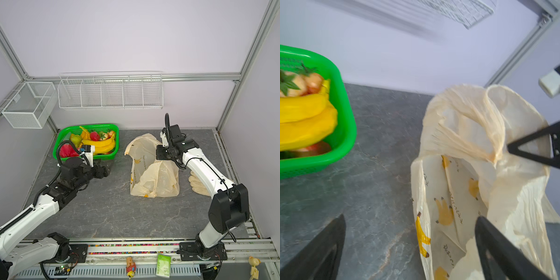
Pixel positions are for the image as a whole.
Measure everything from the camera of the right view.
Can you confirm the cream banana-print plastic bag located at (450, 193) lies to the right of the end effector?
Yes.
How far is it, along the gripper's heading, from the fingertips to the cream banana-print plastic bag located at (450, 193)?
Approximately 22.1 cm.
